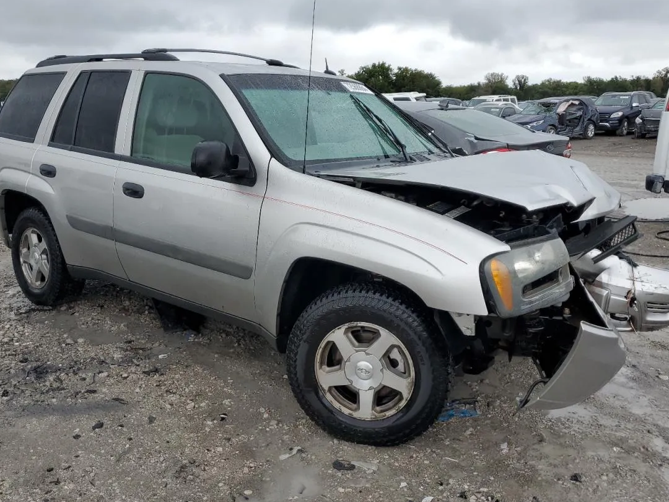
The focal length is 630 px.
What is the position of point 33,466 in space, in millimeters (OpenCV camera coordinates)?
(-1372, 983, 2862)

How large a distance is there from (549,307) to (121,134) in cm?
270

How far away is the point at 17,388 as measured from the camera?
3.62 m

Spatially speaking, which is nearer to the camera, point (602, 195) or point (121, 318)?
point (602, 195)

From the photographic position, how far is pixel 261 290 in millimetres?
3237

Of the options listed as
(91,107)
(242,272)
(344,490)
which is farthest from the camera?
(91,107)

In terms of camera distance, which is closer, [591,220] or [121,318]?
[591,220]

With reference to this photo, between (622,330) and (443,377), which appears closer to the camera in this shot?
(443,377)

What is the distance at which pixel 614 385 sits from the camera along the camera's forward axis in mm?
3633

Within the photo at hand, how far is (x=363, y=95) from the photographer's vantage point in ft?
13.8

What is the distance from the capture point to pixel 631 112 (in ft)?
74.4

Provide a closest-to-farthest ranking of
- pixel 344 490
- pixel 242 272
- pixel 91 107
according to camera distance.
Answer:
pixel 344 490 → pixel 242 272 → pixel 91 107

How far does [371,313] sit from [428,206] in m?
0.60

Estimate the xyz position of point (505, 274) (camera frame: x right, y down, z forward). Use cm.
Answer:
(70, 10, 258)

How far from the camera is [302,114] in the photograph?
11.6ft

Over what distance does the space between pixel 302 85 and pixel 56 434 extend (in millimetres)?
2363

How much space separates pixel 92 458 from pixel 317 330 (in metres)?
1.21

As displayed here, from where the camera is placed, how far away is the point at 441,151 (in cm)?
419

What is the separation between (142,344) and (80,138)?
144cm

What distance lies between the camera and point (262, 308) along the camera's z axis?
3275 mm

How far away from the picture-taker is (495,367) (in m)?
3.92

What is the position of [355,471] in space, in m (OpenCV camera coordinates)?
(0.10, 1.00, 2.85)

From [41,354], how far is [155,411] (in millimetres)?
1200
